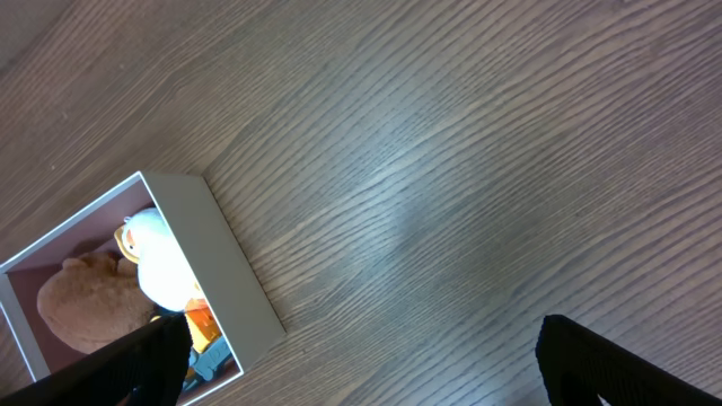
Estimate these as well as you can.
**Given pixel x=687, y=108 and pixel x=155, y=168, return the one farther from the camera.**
pixel x=155, y=168

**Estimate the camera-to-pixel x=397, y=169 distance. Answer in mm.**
356

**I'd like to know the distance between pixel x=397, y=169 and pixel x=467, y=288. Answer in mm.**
130

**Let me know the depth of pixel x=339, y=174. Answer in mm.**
367

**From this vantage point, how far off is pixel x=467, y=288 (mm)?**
344

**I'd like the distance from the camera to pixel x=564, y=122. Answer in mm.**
327

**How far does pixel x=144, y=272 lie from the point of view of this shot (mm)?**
328

